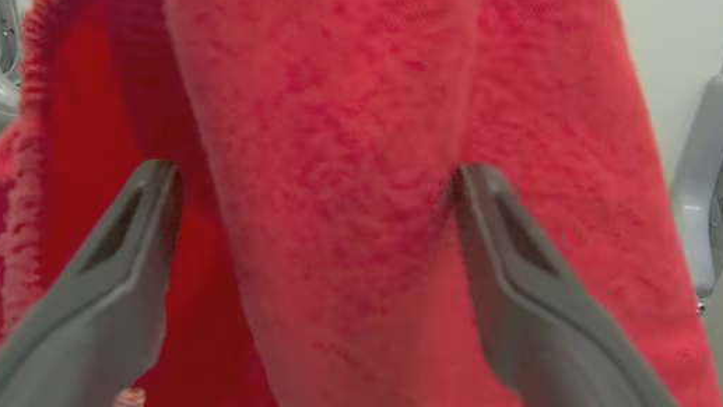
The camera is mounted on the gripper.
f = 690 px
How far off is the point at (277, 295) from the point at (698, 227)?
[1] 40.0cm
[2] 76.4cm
[2]
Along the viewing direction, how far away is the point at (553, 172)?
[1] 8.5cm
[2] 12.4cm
[2]
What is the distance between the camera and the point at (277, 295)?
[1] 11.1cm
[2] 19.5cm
[1]
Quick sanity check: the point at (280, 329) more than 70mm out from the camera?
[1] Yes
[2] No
[1]
